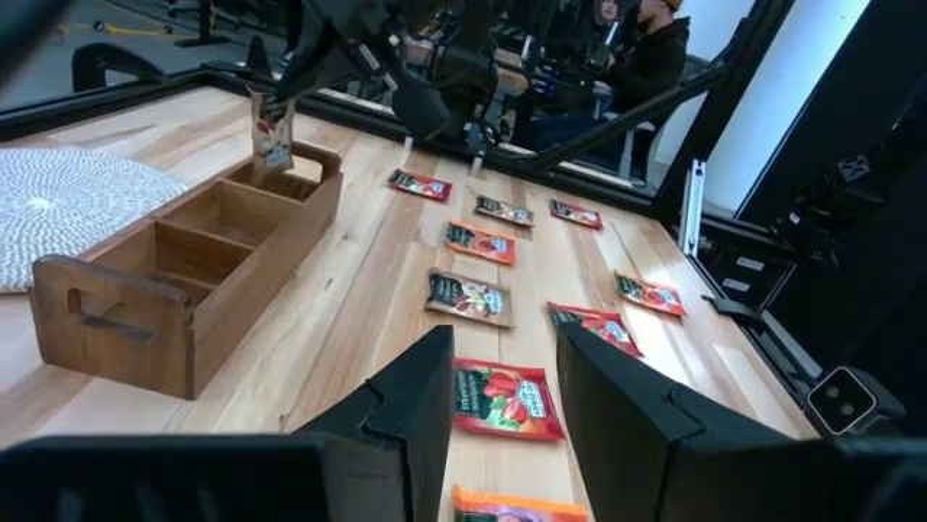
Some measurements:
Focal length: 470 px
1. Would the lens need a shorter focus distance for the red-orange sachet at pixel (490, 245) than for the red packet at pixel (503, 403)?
No.
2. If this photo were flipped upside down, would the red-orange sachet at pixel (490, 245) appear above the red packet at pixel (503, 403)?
No.
